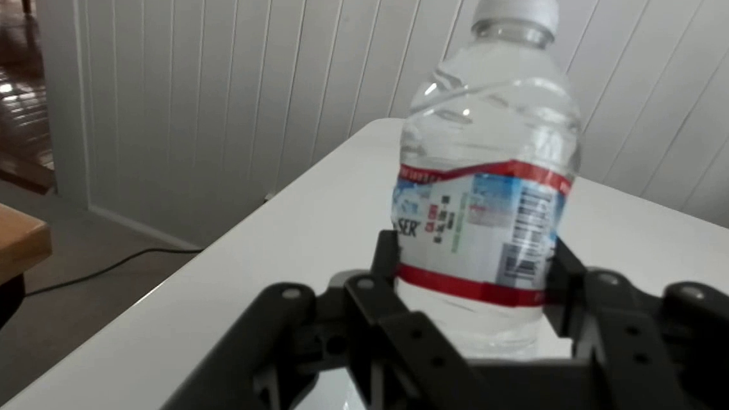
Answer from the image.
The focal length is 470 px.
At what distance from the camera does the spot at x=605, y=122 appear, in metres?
0.974 metres.
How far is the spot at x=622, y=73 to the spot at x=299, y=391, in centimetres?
102.0 centimetres.
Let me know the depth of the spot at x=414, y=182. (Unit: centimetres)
15.4 centimetres.
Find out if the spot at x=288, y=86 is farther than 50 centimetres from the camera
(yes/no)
Yes.
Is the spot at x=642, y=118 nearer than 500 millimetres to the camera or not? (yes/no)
No.
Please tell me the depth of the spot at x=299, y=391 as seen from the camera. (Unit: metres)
0.118 metres.
